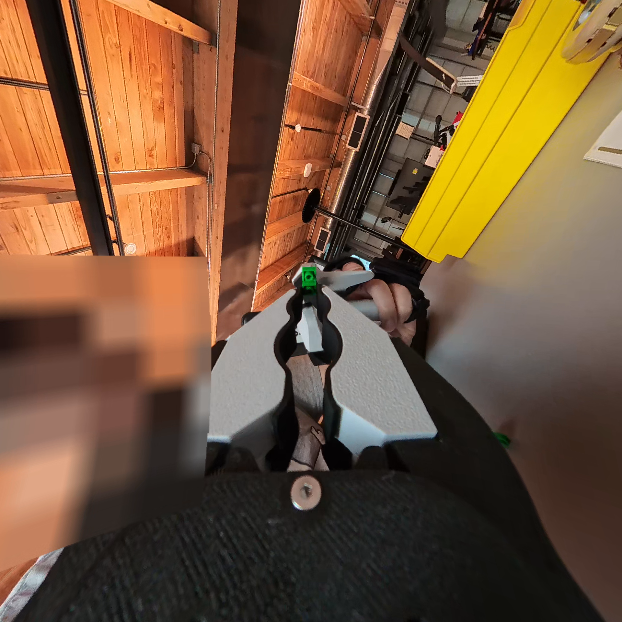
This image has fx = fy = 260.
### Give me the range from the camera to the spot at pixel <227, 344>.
9 centimetres

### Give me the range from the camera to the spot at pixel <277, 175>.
447 centimetres

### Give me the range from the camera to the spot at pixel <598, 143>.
20 centimetres

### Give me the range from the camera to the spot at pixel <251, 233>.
349 centimetres

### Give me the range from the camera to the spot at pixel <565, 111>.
29 centimetres

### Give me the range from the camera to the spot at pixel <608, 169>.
17 centimetres

